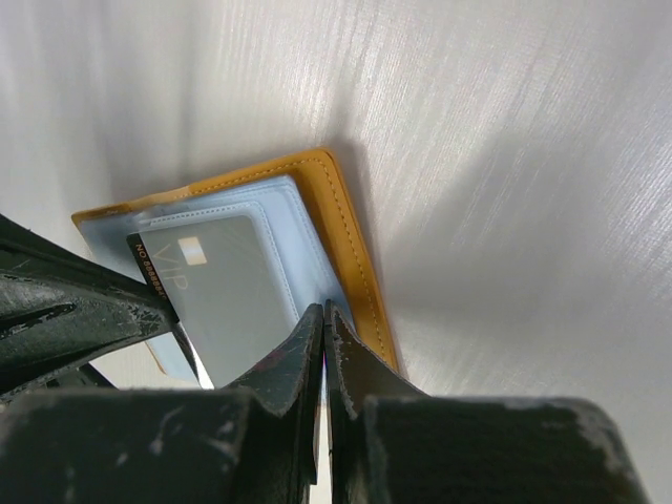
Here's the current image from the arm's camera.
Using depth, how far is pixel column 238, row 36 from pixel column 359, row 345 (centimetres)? 10.8
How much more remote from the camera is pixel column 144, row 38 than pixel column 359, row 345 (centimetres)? 5.6
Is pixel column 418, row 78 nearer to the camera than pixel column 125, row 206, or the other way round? pixel column 418, row 78
